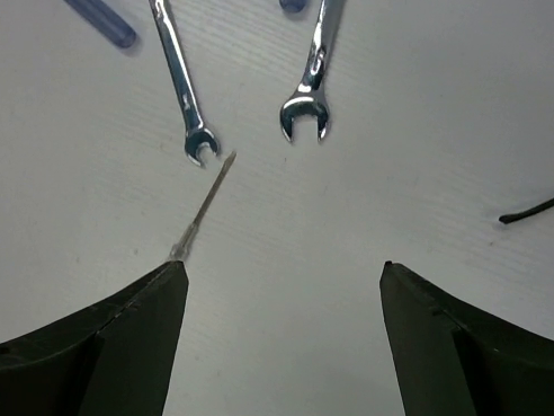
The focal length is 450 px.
How far is pixel (293, 224) from me, looking through this camera (centimeters)?
=> Around 26.6 cm.
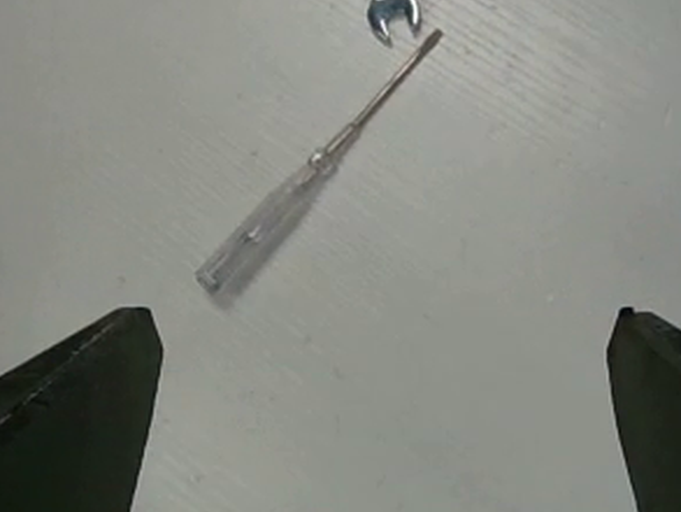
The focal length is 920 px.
How far is pixel (201, 436) from me, looking through this camera (centimeters)?
=> Around 36.1 cm.
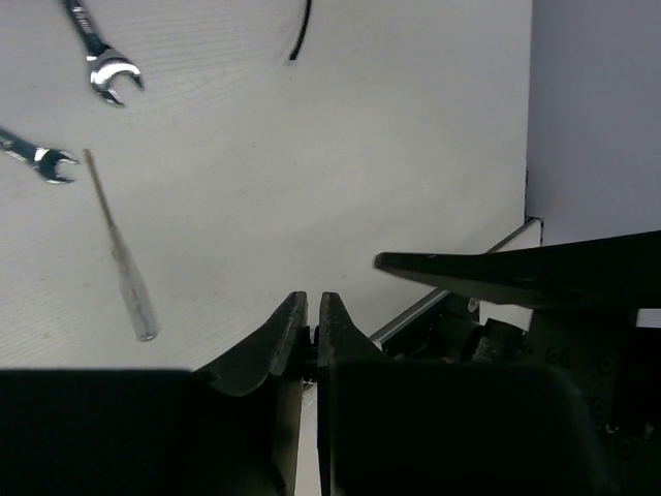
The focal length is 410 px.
How far is pixel (458, 141) from me, looking through this camera (centimeters)?
=> Around 47.9 cm.
